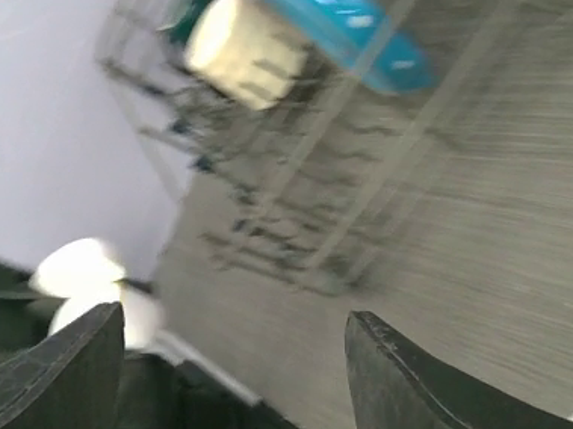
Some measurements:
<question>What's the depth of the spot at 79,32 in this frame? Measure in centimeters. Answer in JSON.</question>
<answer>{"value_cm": 71.1}</answer>
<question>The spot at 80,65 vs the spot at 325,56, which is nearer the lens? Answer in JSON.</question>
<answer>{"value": "spot at 325,56"}</answer>
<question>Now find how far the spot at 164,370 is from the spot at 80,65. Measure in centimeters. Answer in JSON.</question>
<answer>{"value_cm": 41.7}</answer>
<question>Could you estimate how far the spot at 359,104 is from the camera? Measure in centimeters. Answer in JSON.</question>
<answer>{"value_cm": 57.2}</answer>
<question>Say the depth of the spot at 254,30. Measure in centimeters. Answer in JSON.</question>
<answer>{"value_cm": 55.9}</answer>
